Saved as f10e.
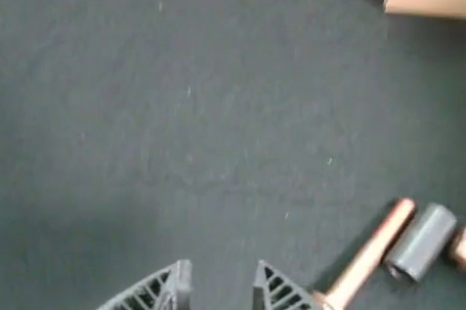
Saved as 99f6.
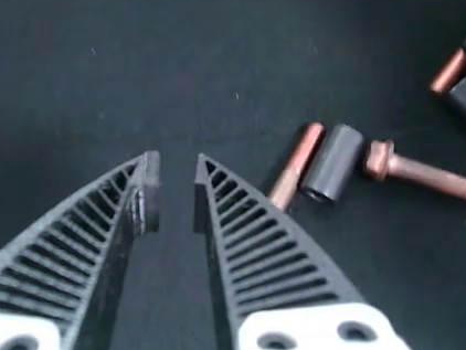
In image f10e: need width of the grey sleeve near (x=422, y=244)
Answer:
17 mm
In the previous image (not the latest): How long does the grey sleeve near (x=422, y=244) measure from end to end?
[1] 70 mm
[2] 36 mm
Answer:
[2]
